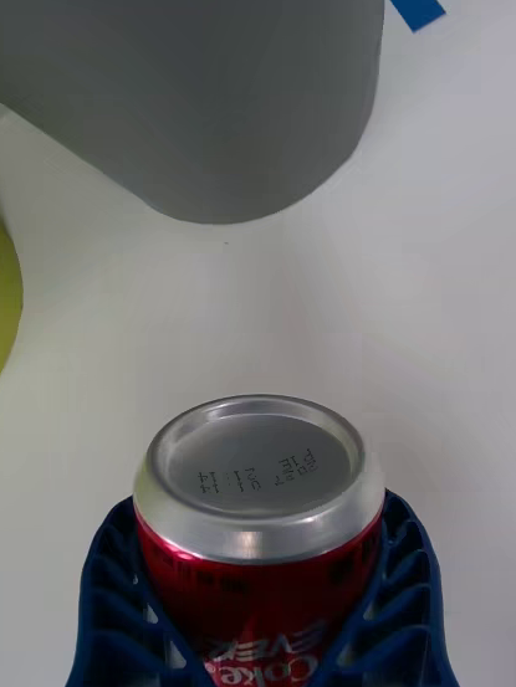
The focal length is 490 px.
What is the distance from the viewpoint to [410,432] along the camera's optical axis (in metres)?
0.21

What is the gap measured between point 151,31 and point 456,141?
16.3cm

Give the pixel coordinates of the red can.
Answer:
(256, 532)

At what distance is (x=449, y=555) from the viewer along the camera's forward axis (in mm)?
201

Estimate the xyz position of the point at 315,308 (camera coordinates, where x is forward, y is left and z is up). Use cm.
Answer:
(23.4, -2.7, 1.7)

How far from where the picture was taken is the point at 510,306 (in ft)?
0.69

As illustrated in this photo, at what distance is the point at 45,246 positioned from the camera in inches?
11.18

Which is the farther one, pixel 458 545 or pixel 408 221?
pixel 408 221

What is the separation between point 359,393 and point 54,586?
0.595ft

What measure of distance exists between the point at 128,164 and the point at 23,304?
13.0 centimetres

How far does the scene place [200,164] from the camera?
0.19m

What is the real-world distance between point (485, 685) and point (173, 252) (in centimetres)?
23.6

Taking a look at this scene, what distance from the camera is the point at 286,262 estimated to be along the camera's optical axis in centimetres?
24.2

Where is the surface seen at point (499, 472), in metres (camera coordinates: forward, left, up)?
(0.201, -0.100, -0.054)

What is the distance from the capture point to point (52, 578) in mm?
248

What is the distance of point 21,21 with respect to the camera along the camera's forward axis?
0.11m

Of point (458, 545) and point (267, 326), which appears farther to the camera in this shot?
point (267, 326)

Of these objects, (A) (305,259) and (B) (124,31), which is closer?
(B) (124,31)
